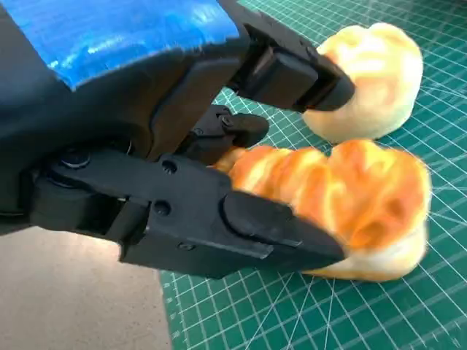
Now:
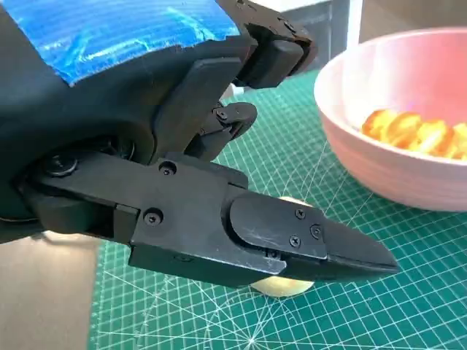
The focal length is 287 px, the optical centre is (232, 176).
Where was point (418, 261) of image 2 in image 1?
out of view
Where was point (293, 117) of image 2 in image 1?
out of view
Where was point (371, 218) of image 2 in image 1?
[461, 31]
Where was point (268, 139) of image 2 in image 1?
[299, 12]
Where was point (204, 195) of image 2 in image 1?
moved
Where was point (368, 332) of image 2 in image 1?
out of view
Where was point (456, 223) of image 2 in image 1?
out of view
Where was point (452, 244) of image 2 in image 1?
out of view
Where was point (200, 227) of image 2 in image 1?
moved
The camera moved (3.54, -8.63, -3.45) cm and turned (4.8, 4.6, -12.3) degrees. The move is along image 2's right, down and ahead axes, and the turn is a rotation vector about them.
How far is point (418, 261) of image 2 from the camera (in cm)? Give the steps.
Match in image 1: out of view, so can't triangulate
Estimated depth ≈ 21.7 cm
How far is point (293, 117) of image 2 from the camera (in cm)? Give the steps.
Match in image 1: out of view, so can't triangulate
Estimated depth ≈ 38.0 cm
